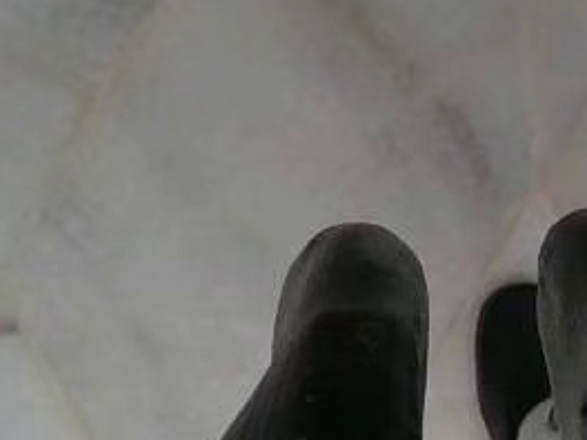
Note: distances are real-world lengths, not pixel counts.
The spot at pixel <170, 41> lies at a distance from the spot at pixel <103, 92> of about 61 mm.
Looking through the camera, the spot at pixel <103, 92> is about 683 mm away.
Measured from the camera, the spot at pixel <290, 56> is 663 mm away.
The distance of the spot at pixel <525, 241> from the spot at pixel <290, 56> is about 217 mm.
Measured from the camera, the spot at pixel <170, 41> is 675 mm away.
The spot at pixel <152, 96> sits 678 mm from the camera.
